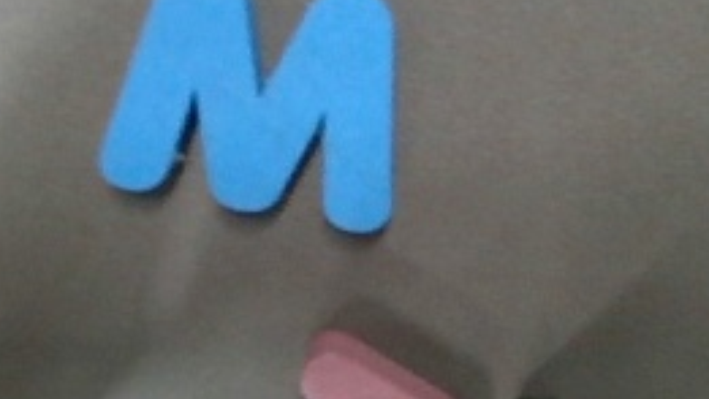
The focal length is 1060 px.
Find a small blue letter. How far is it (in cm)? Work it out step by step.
Location: (199, 55)
Opposite edges: (131, 66), (393, 115)
Apparent size = √((393 − 131)² + (115 − 66)²) = 267 px
True size ≈ 3.4 cm
Depth = focal length × true size / apparent size = 1060 × 3.4 / 267 = 13.5 cm
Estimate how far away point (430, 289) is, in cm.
14.4
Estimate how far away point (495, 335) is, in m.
0.14
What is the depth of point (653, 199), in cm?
14.1
